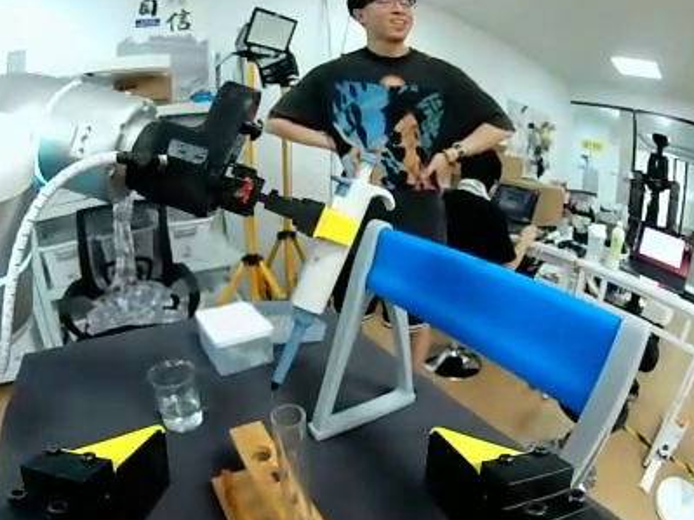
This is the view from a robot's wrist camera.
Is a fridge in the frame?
no
